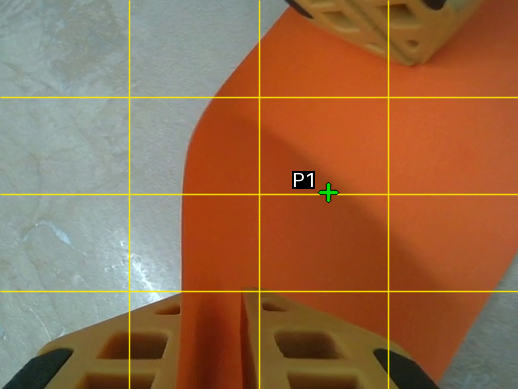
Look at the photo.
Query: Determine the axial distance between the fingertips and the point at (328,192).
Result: 3.7 cm.
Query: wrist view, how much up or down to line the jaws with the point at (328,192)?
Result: Up: 1.2 cm.
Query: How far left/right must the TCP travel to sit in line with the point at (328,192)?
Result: Right: 3.4 cm.
